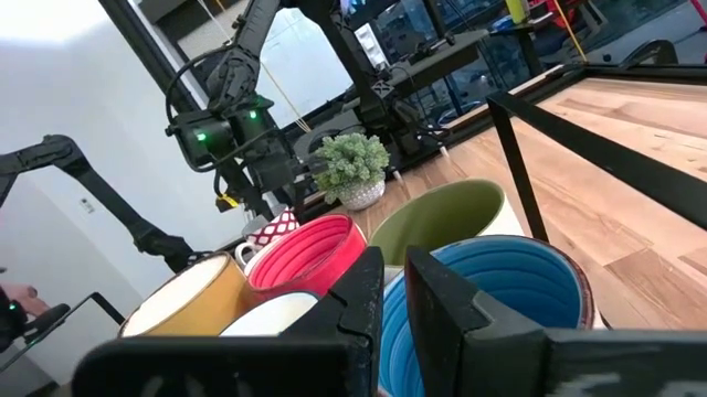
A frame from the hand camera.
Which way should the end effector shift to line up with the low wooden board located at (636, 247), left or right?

The low wooden board located at (636, 247)? right.

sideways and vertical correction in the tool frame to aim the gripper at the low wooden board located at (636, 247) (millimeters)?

Move the gripper 222 mm right and 87 mm down.

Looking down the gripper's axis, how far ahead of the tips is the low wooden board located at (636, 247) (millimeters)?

170 mm forward.

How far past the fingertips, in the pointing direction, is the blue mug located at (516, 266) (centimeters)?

Around 3.6 cm forward.

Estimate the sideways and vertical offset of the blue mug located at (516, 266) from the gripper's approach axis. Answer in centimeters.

The alignment correction needed for the blue mug located at (516, 266) in the gripper frame is 5.6 cm right and 2.4 cm down.

